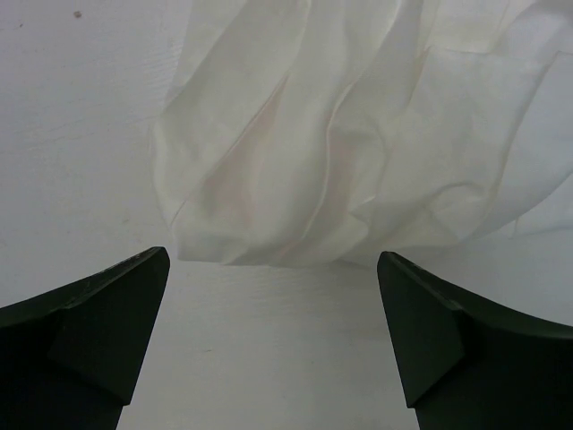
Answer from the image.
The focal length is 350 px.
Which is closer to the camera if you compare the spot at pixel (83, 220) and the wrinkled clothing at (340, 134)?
the wrinkled clothing at (340, 134)
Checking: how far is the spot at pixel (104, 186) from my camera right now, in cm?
approximately 32.8 centimetres
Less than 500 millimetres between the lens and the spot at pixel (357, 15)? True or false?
true
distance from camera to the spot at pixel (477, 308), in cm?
approximately 8.7 centimetres
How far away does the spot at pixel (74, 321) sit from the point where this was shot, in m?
approximately 0.086 metres
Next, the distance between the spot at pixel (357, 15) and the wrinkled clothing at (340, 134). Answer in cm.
approximately 9.0 centimetres
